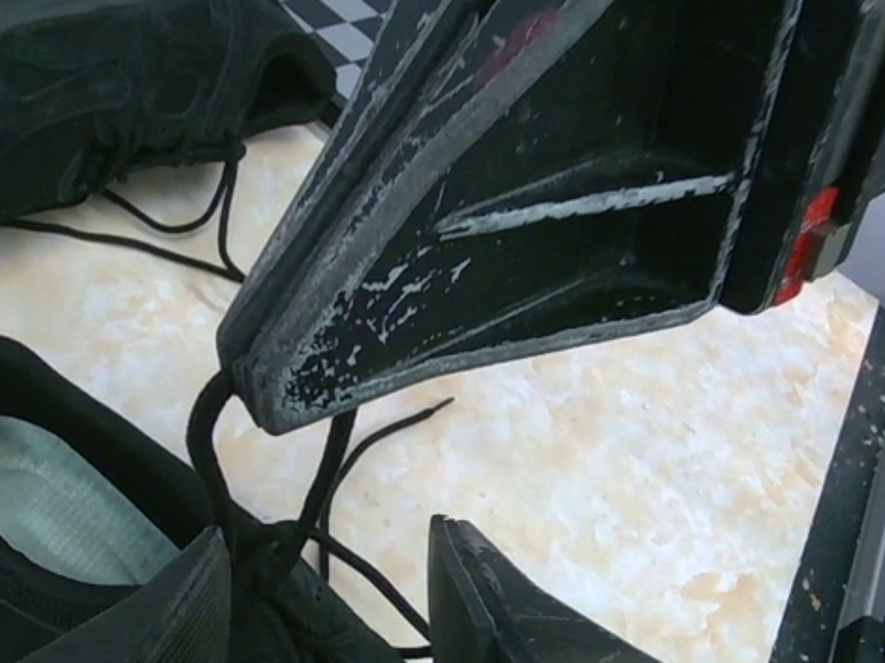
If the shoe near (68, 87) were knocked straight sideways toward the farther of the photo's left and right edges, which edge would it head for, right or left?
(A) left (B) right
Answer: (B) right
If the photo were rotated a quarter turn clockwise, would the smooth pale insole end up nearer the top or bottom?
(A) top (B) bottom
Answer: (A) top
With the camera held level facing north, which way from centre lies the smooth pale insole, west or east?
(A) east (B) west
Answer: (B) west
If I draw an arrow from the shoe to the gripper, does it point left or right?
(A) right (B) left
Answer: (A) right
